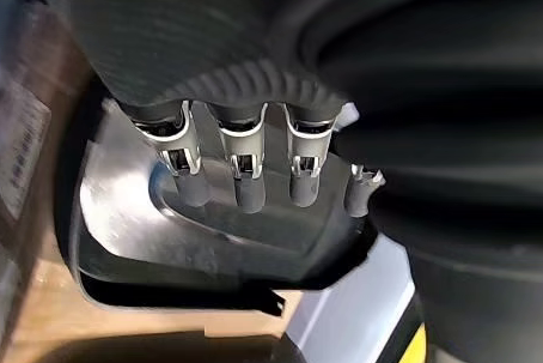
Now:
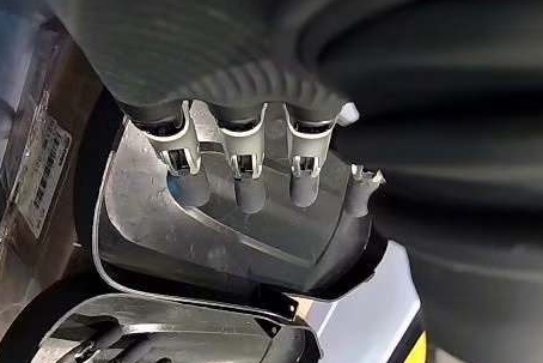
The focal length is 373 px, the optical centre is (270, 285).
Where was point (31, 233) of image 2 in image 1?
[10, 213]
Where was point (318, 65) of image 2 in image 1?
on the gripper
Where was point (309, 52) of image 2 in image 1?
on the gripper
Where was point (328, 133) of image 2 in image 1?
on the gripper
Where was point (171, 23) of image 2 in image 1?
on the gripper
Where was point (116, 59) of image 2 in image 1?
on the gripper
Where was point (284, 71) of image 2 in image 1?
on the gripper
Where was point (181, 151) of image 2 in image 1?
on the gripper
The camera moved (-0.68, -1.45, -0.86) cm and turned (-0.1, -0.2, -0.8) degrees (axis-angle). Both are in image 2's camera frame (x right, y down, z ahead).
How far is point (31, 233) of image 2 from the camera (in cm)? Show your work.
In image 1: (10, 213)
Lens distortion: small
Corrected for the turn = (10, 213) rotated by (0.1, 0.2, 0.8) degrees = (13, 209)
Shift in y = 209 - 233 = -24 px
Pixels from centre = 209 - 285 = -76 px
Depth = (focal length · move down - pixels from centre · move ahead) / shift = (373 · (-1.45) - (-76) · (-0.86)) / (-24) = (-540.85 - 65.36) / (-24) = -606.21 / (-24) = 25.3 cm
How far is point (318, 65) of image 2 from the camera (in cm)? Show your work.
In image 1: it moves with the camera, so can't triangulate
Estimated depth ≈ 6.2 cm
